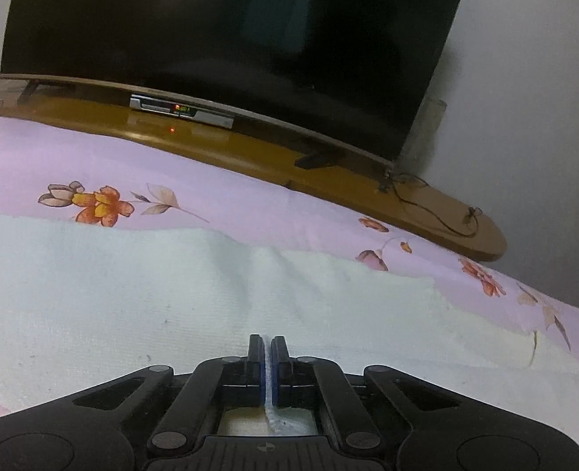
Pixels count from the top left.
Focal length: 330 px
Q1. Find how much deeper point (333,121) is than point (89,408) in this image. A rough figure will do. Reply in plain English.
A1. Point (333,121) is farther by 68 centimetres.

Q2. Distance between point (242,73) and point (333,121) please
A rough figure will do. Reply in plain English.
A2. Just about 24 centimetres.

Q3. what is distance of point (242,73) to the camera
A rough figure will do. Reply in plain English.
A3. About 69 centimetres.

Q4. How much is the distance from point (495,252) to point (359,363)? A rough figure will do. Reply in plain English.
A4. Just about 77 centimetres.

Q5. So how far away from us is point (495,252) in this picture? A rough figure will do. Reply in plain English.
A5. 75 centimetres, roughly.

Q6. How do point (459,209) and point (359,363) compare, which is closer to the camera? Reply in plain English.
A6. I'd say point (359,363).

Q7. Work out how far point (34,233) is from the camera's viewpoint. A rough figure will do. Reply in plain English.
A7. It's roughly 15 centimetres from the lens.

